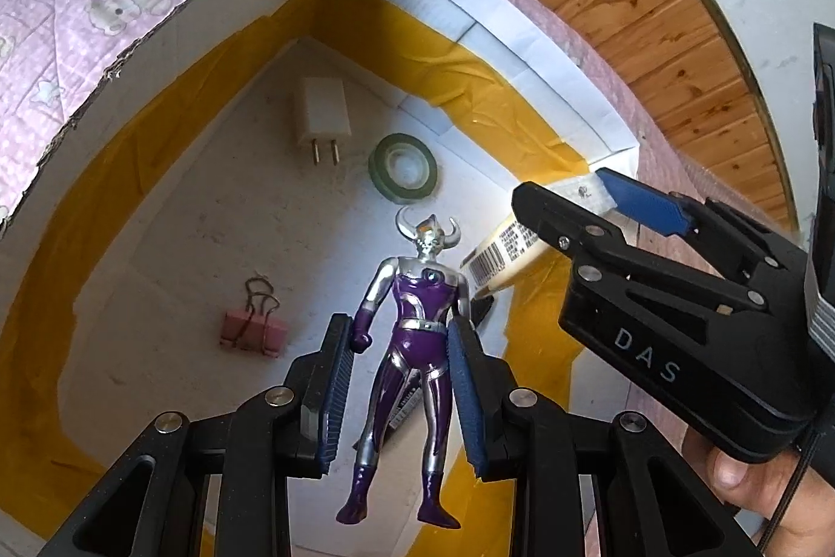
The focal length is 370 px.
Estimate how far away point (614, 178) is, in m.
0.160
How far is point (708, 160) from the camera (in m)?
0.546
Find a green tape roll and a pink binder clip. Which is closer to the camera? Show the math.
Green tape roll: at (403, 170), depth ~ 24.7 cm
Pink binder clip: at (249, 329), depth ~ 17.2 cm
Depths: 17.2 < 24.7
Closer to the camera: pink binder clip
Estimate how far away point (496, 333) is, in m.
0.238
